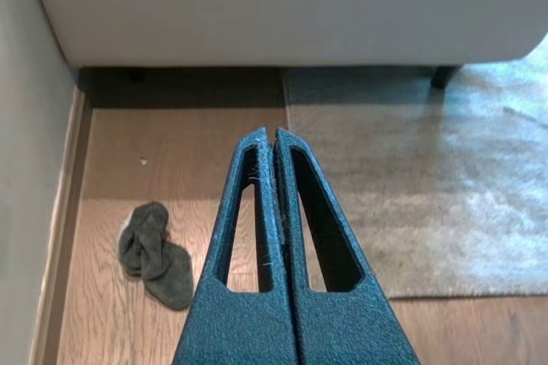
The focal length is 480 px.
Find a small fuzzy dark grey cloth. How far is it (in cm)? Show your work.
Location: (156, 260)
Endpoints: (132, 214), (180, 308)
Span in pixels = √((180 - 132)² + (308 - 214)²) = 106 px
Actual span ≈ 17.3 cm
Distance = focal length · actual span / span in pixels = 480 · 17.3 / 106 = 78.3 cm
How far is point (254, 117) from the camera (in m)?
0.98
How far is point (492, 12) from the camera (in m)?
0.76
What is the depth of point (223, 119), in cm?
97.7
